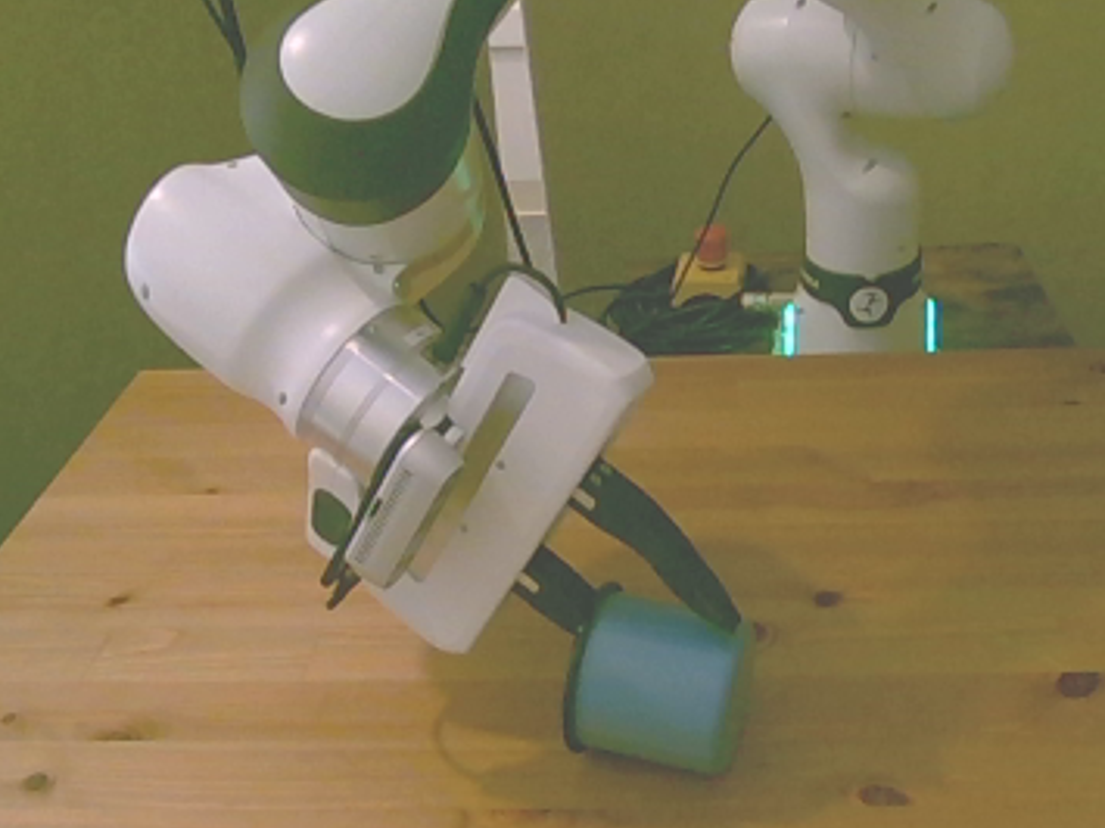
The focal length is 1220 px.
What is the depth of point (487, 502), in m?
0.59
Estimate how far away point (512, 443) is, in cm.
57.1
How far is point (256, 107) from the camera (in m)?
0.52
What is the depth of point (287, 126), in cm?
51.3
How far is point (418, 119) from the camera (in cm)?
51.5
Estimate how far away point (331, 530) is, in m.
0.61
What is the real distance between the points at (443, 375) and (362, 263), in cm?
8.0
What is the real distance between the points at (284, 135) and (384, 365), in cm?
11.2
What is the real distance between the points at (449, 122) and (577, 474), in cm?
16.7
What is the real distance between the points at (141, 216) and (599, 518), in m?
0.26
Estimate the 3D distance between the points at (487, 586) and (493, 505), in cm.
4.8
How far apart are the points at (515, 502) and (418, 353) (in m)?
0.08
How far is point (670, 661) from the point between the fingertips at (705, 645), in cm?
2.4
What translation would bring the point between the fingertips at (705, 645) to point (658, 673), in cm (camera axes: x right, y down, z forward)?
-2.3, 1.4, 0.3
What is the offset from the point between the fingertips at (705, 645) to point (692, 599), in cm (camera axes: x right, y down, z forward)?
-0.6, -2.6, -2.2
